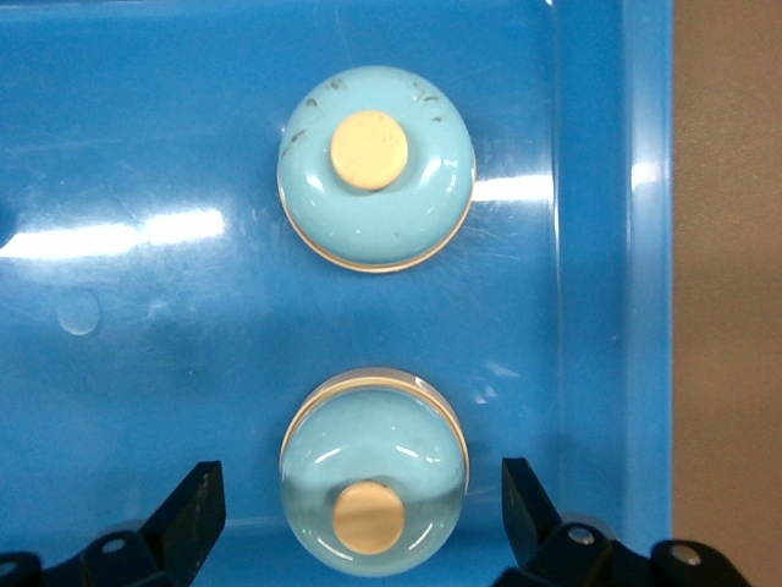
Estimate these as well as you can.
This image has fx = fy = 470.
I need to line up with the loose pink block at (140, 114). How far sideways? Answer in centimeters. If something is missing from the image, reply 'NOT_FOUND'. NOT_FOUND
